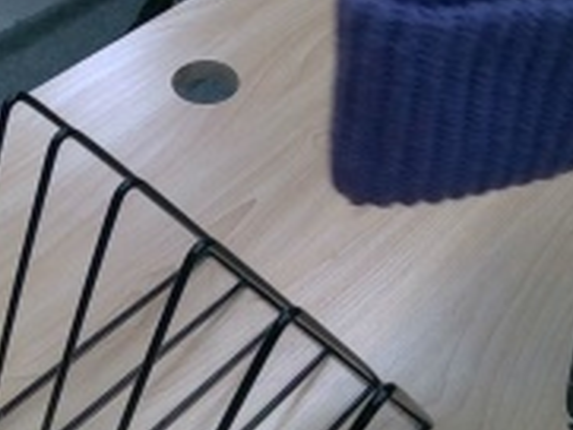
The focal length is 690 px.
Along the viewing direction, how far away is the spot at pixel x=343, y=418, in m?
about 0.346m
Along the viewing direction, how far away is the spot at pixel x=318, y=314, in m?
about 0.388m
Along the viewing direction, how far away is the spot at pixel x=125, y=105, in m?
about 0.483m
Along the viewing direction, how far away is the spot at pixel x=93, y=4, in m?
about 1.534m
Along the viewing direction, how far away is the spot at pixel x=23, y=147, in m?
about 0.450m
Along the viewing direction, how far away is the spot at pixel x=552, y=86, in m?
about 0.175m
